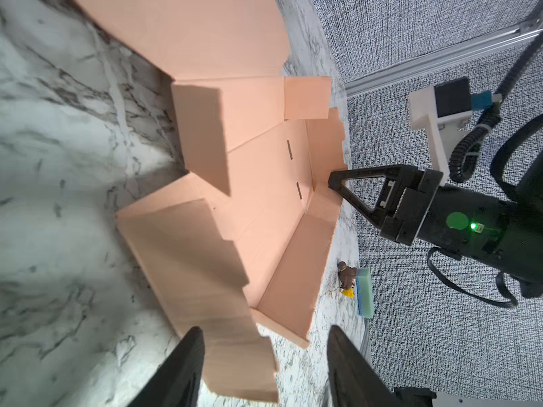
### the spot at x=0, y=377 vs the spot at x=410, y=41, which is further away
The spot at x=410, y=41.

### Say how far the spot at x=11, y=353 is from the spot at x=0, y=377.
0.6 centimetres.

### Taking depth into account, what's the distance between the spot at x=410, y=41 and the spot at x=388, y=44?
5.6 centimetres.

### Please give distance of the spot at x=120, y=84 from the spot at x=352, y=101.
82.0 centimetres.

### Depth to the spot at x=388, y=44, please.
63.1 centimetres.

### Guess how far the spot at x=11, y=353 is from the lens.
6.3 centimetres.

### what depth is the spot at x=352, y=101 at
79.4 centimetres.

### Give the depth of the spot at x=133, y=323 relative to the camera.
9.5 centimetres.

